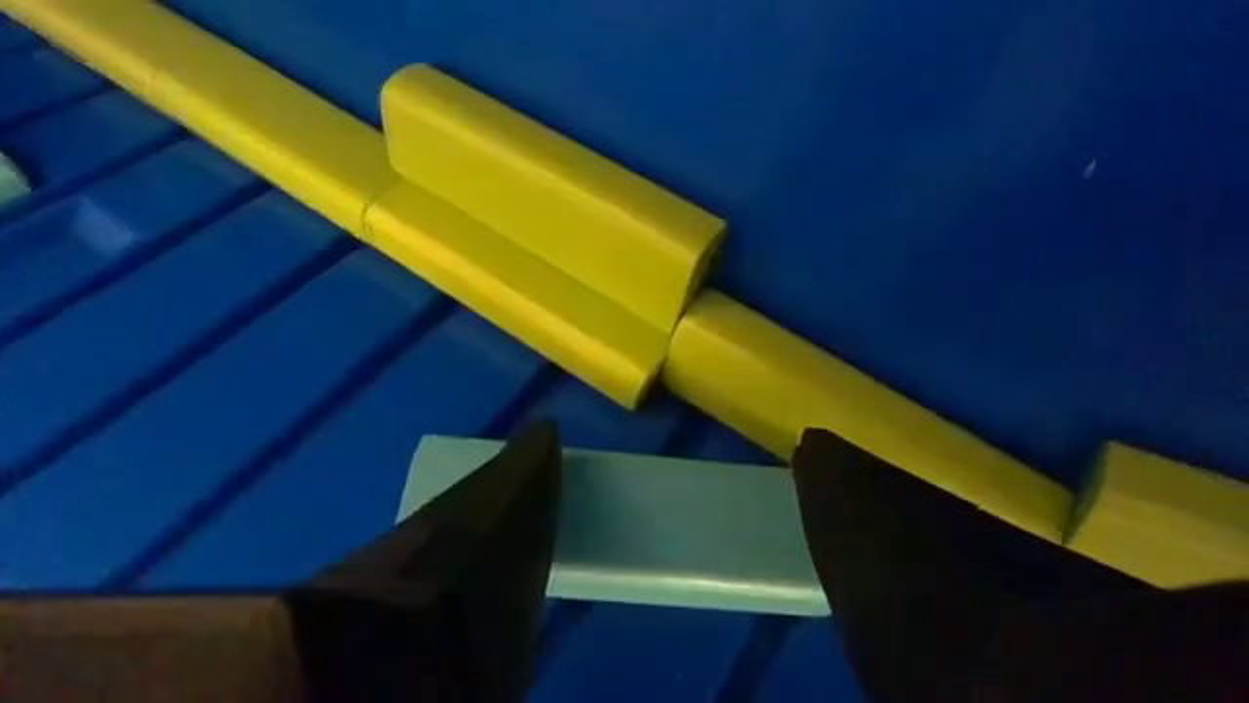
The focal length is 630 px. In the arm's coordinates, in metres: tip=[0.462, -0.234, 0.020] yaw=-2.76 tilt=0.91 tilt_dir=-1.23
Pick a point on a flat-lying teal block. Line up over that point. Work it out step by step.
Flat-lying teal block: pixel (654, 528)
Where the gripper would land: (681, 473)
Error right in the picture ≈ -0.005 m
Error up in the picture ≈ -0.010 m
Picture right, in the arm's axes = (cos(yaw), sin(yaw)) = (cos(-2.76), sin(-2.76)) = (-0.928, -0.372)
Picture up, in the arm's axes = (-sin(yaw), cos(yaw)) = (0.372, -0.928)
Move = error right · picture right + error up · picture up = -0.005 · (-0.928, -0.372) + (-0.010) · (0.372, -0.928) = (0.001, 0.011) m
New position = tip + move = (0.462, -0.234) + (0.001, 0.011) = (0.463, -0.223) m
Distance to move = √(0.001² + 0.011²) = 0.011 m
Lined up before moving (within 0.02 m)? 0.011 < 0.02, so yes
